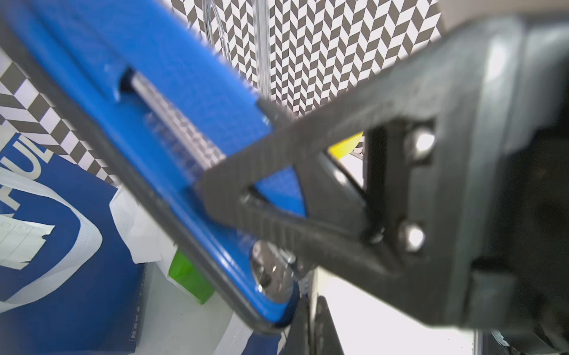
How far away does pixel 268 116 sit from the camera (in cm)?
6.4

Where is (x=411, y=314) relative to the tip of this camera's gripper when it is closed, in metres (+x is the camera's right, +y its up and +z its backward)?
(0.031, 0.017, 0.038)

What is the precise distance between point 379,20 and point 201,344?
64.1cm

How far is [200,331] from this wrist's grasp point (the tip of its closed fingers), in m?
0.277

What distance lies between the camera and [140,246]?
0.614 ft

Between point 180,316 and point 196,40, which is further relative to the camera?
point 180,316

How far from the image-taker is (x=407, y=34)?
0.414 meters

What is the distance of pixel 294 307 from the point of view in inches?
3.31

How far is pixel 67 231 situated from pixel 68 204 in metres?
0.027

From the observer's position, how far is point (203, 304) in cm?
30.5

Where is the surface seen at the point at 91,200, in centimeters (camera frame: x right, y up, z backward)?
(-25.8, -1.0, -24.3)

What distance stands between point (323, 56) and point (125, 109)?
56.7 centimetres

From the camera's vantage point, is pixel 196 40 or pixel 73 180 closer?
pixel 196 40

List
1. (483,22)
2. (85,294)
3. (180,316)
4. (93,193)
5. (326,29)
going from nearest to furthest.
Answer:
(483,22) < (85,294) < (93,193) < (180,316) < (326,29)

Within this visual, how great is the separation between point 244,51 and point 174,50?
608 millimetres

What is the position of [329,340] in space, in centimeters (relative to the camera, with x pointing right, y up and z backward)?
(0.9, -4.6, -6.5)

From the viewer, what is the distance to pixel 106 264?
0.241 m

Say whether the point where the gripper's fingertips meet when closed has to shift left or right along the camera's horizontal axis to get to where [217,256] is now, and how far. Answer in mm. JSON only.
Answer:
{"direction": "left", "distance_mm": 31}

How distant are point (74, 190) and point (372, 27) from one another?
1.890 ft

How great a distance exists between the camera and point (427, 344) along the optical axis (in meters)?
0.305

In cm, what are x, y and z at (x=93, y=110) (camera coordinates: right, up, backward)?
(-6.8, 2.5, -6.5)

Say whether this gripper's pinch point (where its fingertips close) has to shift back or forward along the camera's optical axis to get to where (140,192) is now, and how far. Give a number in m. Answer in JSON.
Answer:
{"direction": "back", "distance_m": 0.027}

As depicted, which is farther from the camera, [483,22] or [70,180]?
[70,180]

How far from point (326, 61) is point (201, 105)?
0.563 meters

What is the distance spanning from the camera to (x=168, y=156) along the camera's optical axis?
7.3cm

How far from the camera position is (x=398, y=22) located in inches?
16.20

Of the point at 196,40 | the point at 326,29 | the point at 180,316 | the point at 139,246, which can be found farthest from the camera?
the point at 326,29
